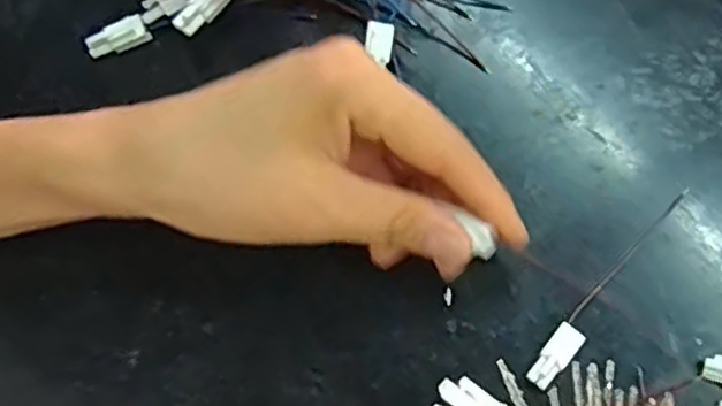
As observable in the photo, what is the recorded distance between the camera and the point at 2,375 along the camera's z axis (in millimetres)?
322

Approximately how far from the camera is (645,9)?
30.0 cm

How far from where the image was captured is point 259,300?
311 mm

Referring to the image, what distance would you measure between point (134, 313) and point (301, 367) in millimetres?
72

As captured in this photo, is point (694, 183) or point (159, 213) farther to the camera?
point (694, 183)

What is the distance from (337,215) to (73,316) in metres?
0.141

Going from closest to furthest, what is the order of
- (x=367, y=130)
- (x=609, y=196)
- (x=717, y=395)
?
1. (x=367, y=130)
2. (x=717, y=395)
3. (x=609, y=196)

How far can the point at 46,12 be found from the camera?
0.356 m

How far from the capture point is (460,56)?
1.027ft

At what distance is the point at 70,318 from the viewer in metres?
0.326

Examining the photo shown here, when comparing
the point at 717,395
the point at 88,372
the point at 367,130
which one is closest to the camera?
the point at 367,130

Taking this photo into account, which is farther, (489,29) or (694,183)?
(489,29)

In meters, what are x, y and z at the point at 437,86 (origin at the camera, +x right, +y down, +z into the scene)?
(0.033, -0.049, 0.315)

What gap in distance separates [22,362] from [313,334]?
11.4 cm

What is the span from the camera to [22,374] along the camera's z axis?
320 millimetres

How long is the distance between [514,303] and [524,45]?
0.109 m

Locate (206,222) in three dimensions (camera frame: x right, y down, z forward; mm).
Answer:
(-45, 6, 241)

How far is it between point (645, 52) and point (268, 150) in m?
0.168

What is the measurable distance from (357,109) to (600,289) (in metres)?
0.121

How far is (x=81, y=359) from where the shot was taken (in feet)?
1.047

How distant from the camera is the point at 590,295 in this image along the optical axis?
0.278 meters

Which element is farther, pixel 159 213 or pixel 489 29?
pixel 489 29

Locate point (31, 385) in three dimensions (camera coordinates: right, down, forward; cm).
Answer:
(-12.1, 6.9, 31.7)
